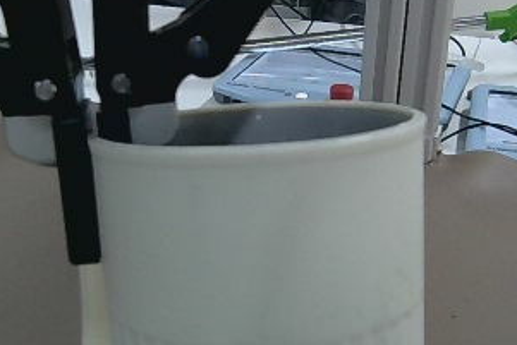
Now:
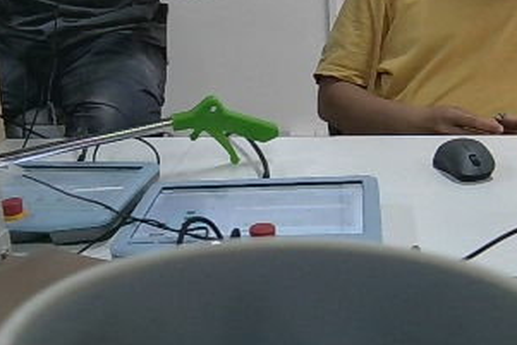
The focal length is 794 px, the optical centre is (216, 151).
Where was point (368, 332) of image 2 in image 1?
out of view
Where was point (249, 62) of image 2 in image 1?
out of view
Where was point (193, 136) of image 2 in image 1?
[503, 37]
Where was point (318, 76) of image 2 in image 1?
out of view
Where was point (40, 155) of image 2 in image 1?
[340, 41]
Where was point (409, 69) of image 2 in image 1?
out of view
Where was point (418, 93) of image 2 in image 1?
out of view
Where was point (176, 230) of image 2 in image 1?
out of view
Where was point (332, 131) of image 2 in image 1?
out of view
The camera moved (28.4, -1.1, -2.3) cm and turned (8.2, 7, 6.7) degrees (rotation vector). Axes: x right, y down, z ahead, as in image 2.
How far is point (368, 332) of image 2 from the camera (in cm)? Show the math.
Same point in image 1: out of view, so can't triangulate
Depth: about 13.5 cm
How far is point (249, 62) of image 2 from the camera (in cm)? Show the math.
Same point in image 1: out of view, so can't triangulate
Depth: about 254.0 cm
